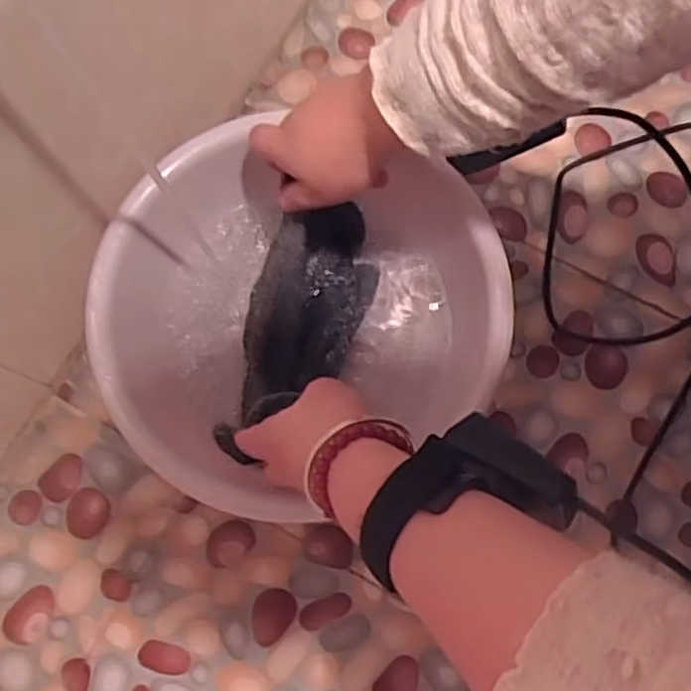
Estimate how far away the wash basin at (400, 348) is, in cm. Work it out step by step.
Endpoints: (85, 316), (514, 316)
True size ≈ 32.0 cm
Apparent size = 514 - 85 = 429 px
Focal length ≈ 690 px
Distance = focal length * true size / apparent size = 690 * 32.0 / 429 = 51.5 cm
